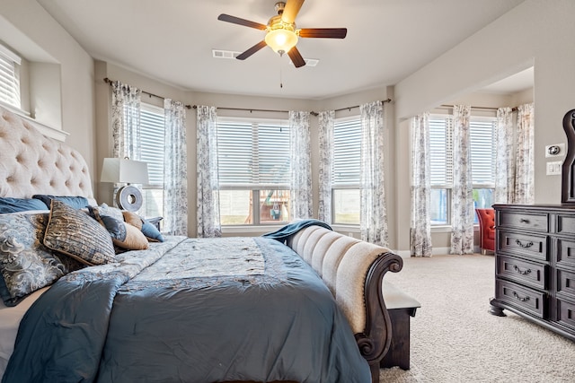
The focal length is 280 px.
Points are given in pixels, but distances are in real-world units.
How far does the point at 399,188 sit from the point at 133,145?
4.21 metres

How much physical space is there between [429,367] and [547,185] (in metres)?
1.90

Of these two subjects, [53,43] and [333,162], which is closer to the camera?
[53,43]

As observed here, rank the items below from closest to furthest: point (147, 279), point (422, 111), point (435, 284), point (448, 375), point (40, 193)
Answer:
1. point (147, 279)
2. point (448, 375)
3. point (40, 193)
4. point (435, 284)
5. point (422, 111)

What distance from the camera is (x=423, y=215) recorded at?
4797mm

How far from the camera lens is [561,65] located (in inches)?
90.7

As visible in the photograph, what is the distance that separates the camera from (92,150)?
3.61 metres

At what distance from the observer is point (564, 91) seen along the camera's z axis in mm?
2277

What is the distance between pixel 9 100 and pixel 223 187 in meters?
2.92

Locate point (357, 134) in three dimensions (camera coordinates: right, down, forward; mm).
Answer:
(1272, -1034, 5082)

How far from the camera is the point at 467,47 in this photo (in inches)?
128

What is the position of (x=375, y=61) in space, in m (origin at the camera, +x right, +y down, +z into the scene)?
(1.21, -1.80, 3.85)

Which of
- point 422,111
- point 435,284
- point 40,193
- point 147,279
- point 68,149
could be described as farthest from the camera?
point 422,111

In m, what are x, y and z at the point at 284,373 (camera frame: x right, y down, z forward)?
(-0.01, 0.76, 1.17)

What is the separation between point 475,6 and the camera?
106 inches

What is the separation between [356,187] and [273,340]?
4170mm

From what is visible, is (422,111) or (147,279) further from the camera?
(422,111)

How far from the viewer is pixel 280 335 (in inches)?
46.8

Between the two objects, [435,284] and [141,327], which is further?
[435,284]

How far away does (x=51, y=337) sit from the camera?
1096mm

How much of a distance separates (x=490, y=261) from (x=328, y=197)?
279 cm

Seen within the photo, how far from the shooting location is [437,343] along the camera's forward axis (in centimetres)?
204

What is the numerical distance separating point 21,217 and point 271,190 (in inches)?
155
